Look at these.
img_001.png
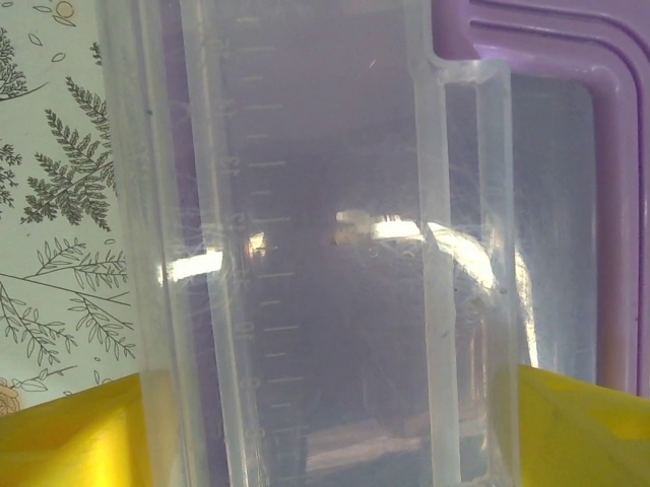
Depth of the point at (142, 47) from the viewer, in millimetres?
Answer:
184 mm
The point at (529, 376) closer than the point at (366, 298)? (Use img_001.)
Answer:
yep
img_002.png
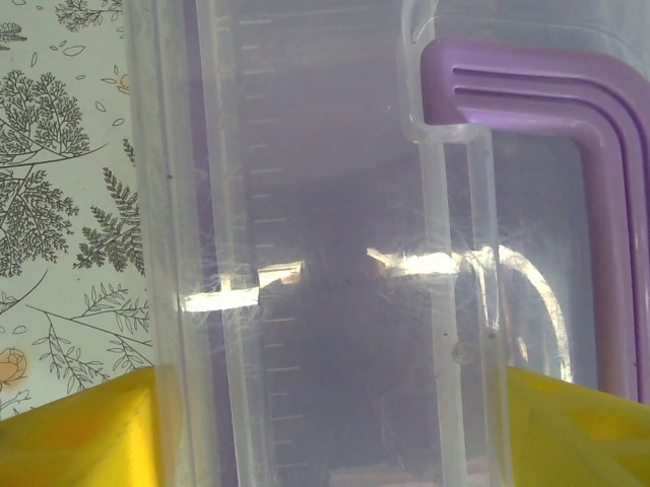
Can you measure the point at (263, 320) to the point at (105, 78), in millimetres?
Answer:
149 mm
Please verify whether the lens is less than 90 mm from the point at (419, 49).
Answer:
nope
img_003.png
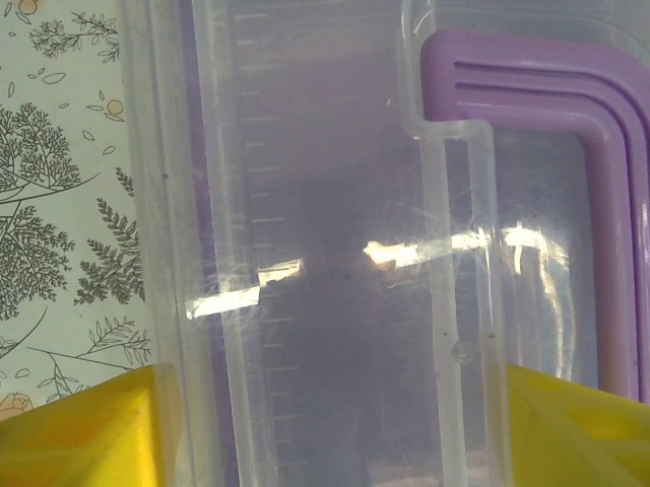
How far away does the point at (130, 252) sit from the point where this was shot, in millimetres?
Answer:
198 mm
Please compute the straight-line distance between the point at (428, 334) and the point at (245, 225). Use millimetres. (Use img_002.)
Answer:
109 mm
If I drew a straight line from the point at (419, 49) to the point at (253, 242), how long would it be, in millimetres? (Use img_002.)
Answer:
131 mm
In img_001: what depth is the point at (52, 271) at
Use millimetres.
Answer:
190 mm
